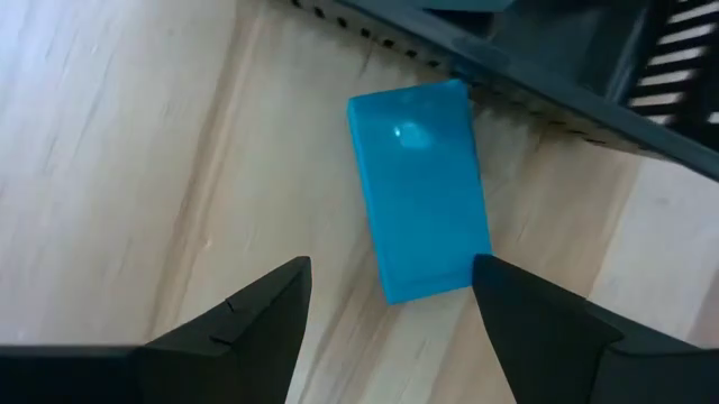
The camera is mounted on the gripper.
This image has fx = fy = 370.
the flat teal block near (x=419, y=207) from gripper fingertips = 2.0 cm
